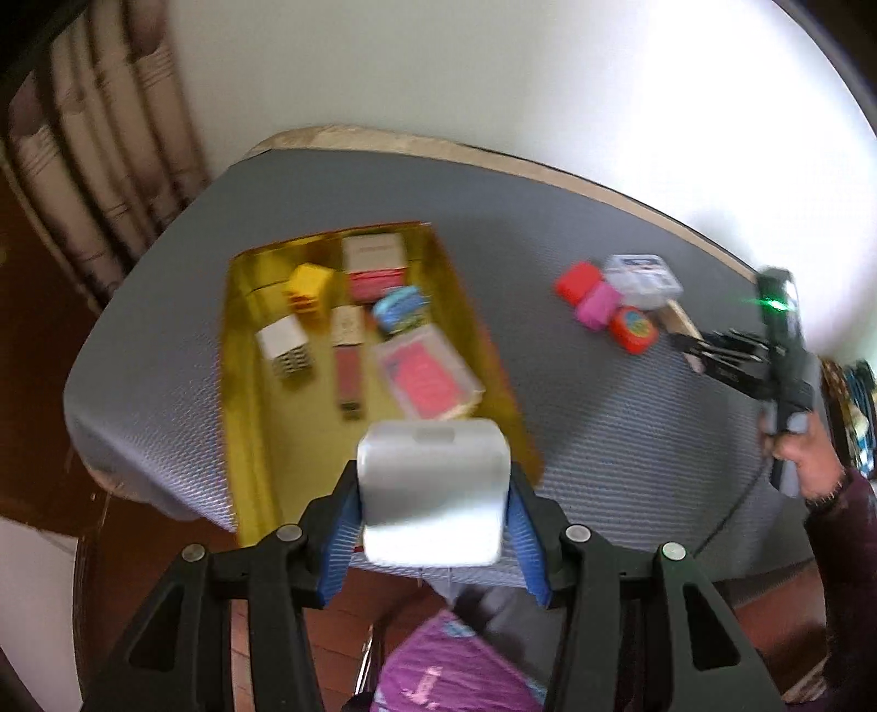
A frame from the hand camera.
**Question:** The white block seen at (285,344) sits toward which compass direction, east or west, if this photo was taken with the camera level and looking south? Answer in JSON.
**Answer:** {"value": "east"}

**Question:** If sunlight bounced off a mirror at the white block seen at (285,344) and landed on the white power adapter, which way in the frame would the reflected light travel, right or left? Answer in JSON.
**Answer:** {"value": "right"}

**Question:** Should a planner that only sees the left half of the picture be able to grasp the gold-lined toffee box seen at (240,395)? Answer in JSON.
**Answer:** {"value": "yes"}

